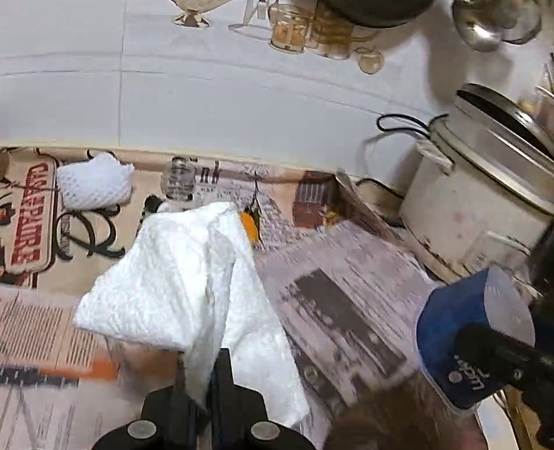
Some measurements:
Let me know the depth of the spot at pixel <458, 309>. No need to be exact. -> About 15 cm.
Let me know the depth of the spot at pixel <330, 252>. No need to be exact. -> About 51 cm.
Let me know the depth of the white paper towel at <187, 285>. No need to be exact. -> About 11 cm.
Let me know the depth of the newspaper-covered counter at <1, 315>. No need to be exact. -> About 27 cm.
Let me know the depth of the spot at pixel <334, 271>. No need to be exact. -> About 47 cm.
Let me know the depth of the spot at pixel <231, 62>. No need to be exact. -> About 49 cm.
